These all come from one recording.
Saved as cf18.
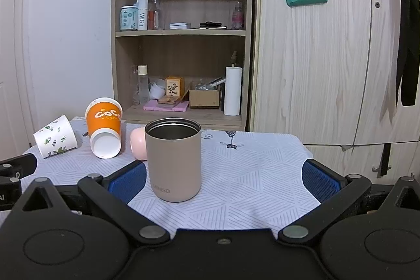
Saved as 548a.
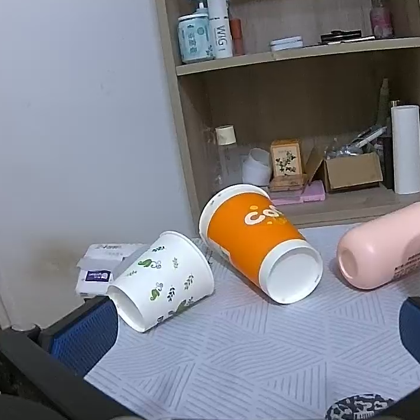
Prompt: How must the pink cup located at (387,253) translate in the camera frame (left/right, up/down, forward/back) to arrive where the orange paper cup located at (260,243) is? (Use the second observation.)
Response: Left by 0.112 metres; up by 0.007 metres; forward by 0.018 metres.

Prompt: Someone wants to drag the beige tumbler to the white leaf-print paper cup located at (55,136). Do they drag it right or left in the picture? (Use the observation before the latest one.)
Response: Left.

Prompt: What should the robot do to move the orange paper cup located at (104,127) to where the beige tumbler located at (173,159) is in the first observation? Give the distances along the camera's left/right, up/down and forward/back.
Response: Right by 0.157 metres; down by 0.028 metres; back by 0.116 metres.

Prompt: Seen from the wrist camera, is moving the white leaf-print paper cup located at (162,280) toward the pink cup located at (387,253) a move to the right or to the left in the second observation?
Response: Right.

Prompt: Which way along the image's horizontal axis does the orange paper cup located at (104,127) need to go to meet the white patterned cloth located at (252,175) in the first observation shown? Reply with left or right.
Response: Right.

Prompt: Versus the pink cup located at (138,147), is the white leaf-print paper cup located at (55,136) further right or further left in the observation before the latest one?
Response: Left.

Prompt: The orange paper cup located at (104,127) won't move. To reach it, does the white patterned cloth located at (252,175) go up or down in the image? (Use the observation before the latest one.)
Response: Up.

